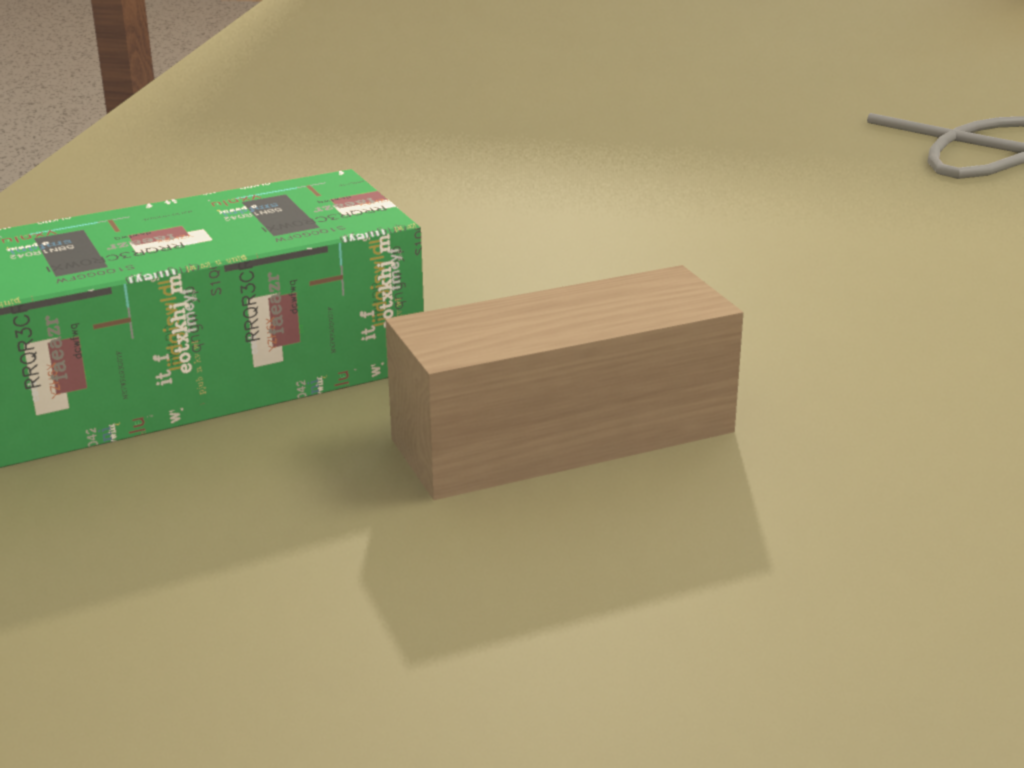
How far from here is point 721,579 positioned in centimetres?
31.5

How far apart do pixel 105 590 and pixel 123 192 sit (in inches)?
9.31

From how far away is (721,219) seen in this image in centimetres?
49.2

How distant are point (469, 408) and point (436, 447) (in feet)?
0.04

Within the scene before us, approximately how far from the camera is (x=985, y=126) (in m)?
0.57

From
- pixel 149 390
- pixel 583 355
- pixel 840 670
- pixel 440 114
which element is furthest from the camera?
pixel 440 114

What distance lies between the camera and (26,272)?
35.4cm

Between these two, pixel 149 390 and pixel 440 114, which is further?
pixel 440 114

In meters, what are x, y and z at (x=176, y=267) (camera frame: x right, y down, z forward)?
(-0.080, -0.028, 0.356)

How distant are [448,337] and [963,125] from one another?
0.30m

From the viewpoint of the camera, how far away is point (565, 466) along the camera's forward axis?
1.159 feet

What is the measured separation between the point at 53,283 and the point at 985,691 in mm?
222

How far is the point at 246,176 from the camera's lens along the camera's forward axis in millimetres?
530

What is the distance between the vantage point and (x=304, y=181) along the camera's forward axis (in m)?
0.41

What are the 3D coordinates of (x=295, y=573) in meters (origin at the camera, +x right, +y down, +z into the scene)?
(-0.046, 0.040, 0.318)

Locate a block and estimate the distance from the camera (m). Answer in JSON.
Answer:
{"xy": [561, 378], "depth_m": 0.342}

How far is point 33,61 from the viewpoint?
3.03 metres

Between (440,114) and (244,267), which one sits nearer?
(244,267)
